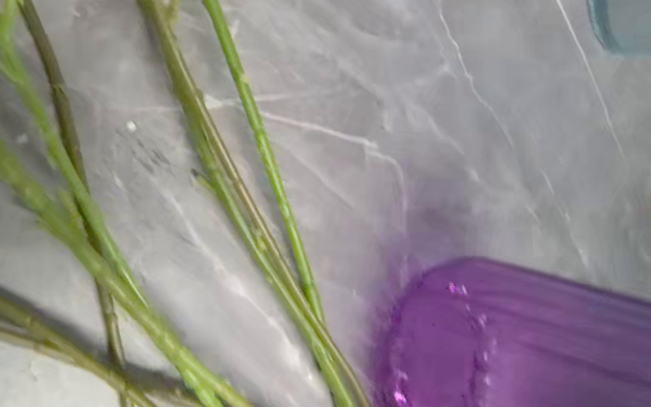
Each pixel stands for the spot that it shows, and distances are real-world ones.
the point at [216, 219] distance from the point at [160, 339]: 4.8 cm
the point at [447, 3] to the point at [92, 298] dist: 24.2 cm
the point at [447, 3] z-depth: 30.7 cm
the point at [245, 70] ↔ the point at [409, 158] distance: 10.7 cm
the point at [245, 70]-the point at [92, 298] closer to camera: the point at [92, 298]
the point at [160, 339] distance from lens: 17.3 cm
